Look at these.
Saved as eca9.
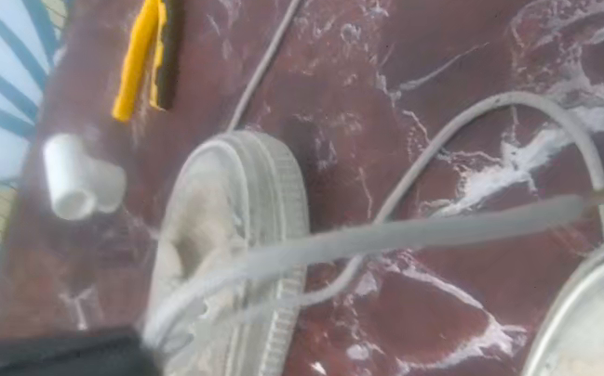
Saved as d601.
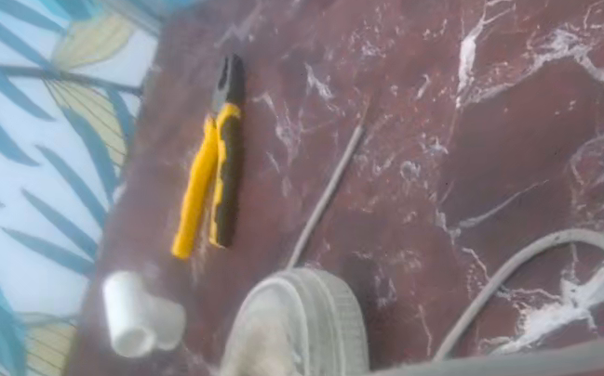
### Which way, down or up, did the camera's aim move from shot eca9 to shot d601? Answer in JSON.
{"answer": "up"}

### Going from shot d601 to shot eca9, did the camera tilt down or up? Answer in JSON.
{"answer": "down"}

